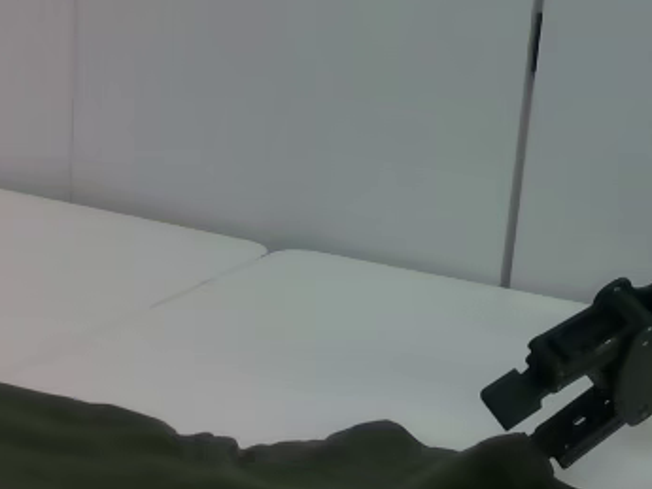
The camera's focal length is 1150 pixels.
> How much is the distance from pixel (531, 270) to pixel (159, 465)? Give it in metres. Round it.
0.41 m
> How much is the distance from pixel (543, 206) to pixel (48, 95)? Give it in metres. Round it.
0.43 m
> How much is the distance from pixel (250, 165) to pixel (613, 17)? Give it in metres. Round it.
0.31 m
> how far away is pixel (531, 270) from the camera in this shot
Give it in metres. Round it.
0.84 m
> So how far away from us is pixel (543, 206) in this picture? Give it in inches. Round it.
33 in
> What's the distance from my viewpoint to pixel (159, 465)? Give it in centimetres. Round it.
51 cm
